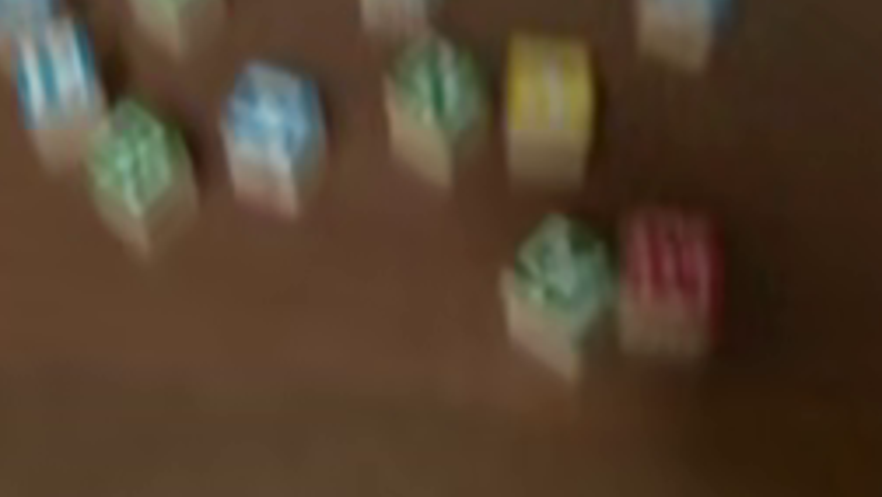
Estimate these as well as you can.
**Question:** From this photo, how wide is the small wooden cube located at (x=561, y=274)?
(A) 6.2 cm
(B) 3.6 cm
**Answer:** B

